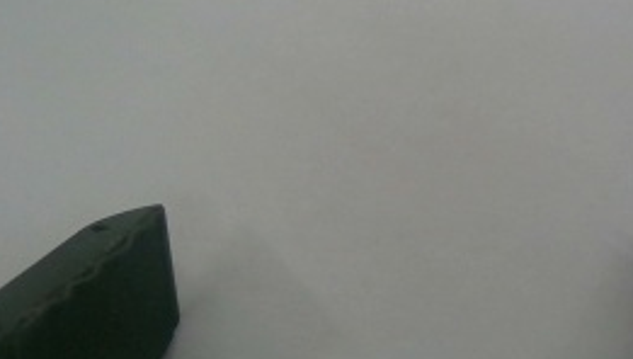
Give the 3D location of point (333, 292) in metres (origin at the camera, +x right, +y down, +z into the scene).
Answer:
(0.003, 0.021, 0.098)

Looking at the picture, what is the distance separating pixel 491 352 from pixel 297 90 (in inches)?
2.72

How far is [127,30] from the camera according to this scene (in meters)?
0.135

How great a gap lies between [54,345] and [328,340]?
0.047m

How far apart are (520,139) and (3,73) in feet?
0.389

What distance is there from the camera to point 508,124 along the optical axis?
11.0 cm

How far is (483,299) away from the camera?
0.093 meters

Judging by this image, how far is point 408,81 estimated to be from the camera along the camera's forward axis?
4.67 inches

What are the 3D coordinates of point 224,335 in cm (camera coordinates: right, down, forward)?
(-1.6, 2.8, 9.6)

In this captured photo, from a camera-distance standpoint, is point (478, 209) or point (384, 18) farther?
point (384, 18)

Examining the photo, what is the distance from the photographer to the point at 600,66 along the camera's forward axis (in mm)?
115

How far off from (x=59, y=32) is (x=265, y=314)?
0.292 feet

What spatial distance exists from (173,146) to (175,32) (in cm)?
3.3

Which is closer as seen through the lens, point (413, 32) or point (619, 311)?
point (619, 311)

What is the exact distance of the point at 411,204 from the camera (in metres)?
0.104

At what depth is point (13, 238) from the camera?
0.363ft

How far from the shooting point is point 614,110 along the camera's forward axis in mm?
109

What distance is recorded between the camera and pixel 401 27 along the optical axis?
0.126 m

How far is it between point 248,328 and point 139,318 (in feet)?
0.083

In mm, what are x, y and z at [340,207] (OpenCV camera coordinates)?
(5, 6, 106)

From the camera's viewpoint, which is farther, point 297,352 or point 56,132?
point 56,132
